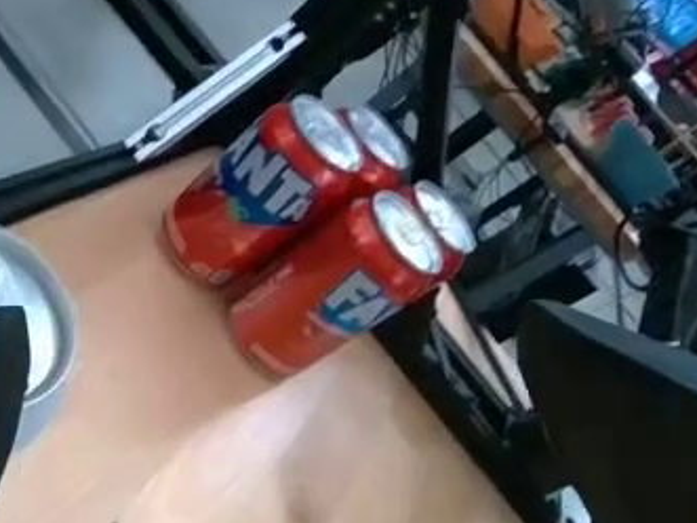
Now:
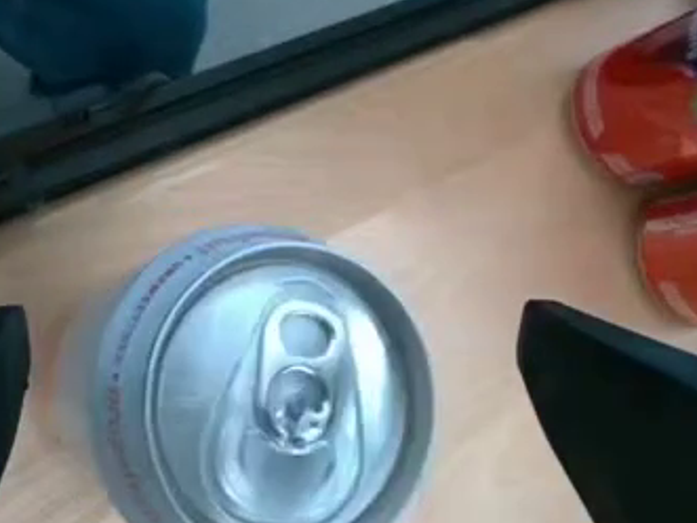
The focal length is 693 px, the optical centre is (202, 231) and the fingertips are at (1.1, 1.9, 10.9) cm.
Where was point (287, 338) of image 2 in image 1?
out of view
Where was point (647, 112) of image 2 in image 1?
[208, 226]
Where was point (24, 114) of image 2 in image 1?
out of view
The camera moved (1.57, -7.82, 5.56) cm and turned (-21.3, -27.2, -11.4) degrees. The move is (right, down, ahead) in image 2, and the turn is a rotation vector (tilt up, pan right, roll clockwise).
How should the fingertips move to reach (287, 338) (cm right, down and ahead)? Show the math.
Same point in image 1: out of view, so can't triangulate
Estimated depth: about 12.3 cm
Right of the camera = (x - centre x) * depth / focal length = (287 - 202) * 12.3 / 693 = 1.5 cm
Down from the camera = (y - centre y) * depth / focal length = (338 - 231) * 12.3 / 693 = 1.9 cm
Offset = (right, down, depth) - fingertips = (1.5, 1.9, 12.3) - (1.1, 1.9, 10.9) = (0.4, 0.0, 1.4) cm
Between the fingers? maybe
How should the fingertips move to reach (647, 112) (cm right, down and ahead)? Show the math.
Same point in image 1: (208, 226)
Lens distortion: small
Without the rotation = (208, 226) rotated by (21.3, 27.2, 11.4) degrees = (615, -28)
Parallax in y = -28 - 112 = -140 px
Pixels from centre = -28 - 231 = -259 px
Depth = (focal length * move down - pixels from centre * move ahead) / parallax = (693 * (-7.82) - (-259) * 5.56) / (-140) = (-5419.26 - (-1440.04)) / (-140) = -3979.22 / (-140) = 28.4 cm
Right of the camera: about 18.5 cm
Down from the camera: about -4.9 cm
Offset = (right, down, depth) - fingertips = (18.5, -4.9, 28.4) - (1.1, 1.9, 10.9) = (17.4, -6.8, 17.5) cm
Between the fingers? no
